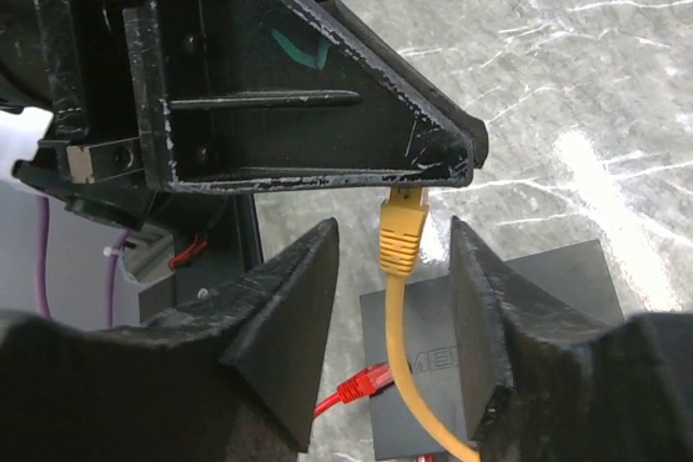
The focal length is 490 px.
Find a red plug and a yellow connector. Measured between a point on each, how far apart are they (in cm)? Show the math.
Red plug: pixel (367, 382), depth: about 29.4 cm
Yellow connector: pixel (403, 214), depth: about 14.5 cm
Gap across the image: about 11.7 cm
Depth gap = 29.4 - 14.5 = 14.9 cm
Total distance = sqrt(gap across the image^2 + depth gap^2) = sqrt(11.7^2 + 14.9^2) = 18.9 cm
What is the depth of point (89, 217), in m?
0.328
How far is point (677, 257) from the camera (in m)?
0.290
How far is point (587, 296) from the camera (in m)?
0.277
